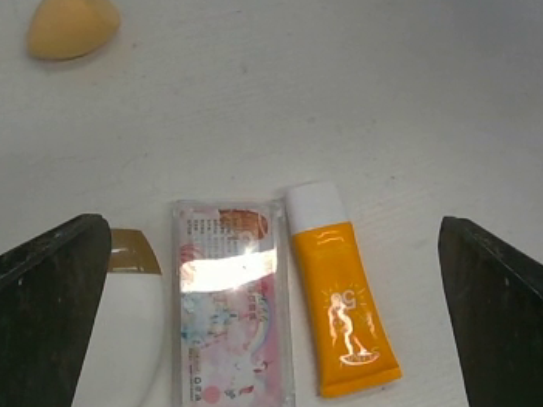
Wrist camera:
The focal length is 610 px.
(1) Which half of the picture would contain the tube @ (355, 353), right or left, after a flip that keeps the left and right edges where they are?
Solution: Right
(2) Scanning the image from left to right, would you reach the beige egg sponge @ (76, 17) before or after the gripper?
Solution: Before
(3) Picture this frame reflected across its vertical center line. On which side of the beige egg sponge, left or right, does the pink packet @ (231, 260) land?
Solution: Left
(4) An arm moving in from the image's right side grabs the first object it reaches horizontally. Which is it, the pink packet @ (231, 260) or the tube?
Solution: The tube
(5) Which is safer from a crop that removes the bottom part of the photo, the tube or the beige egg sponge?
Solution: The beige egg sponge
